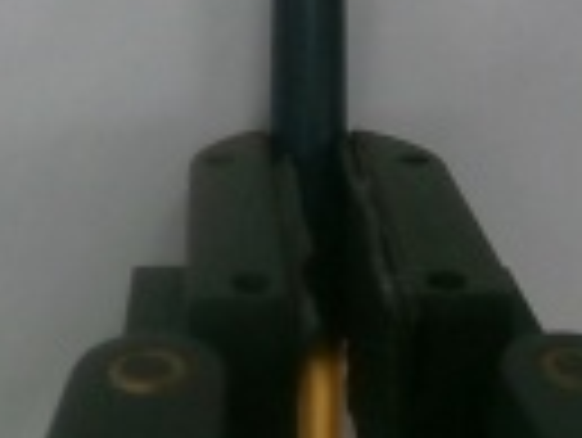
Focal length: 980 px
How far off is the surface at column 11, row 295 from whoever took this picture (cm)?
Along the camera's viewing axis, the surface at column 11, row 295 is 10.7 cm out.

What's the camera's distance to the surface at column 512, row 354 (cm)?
Seen from the camera, the surface at column 512, row 354 lies at a depth of 7.2 cm.

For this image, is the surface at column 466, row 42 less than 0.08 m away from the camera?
no

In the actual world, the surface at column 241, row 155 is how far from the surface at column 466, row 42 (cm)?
The distance from the surface at column 241, row 155 to the surface at column 466, row 42 is 3.6 cm.

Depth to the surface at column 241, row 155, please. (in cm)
The surface at column 241, row 155 appears at a camera distance of 9.4 cm.

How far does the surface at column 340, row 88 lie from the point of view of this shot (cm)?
The range from the camera to the surface at column 340, row 88 is 10.2 cm.

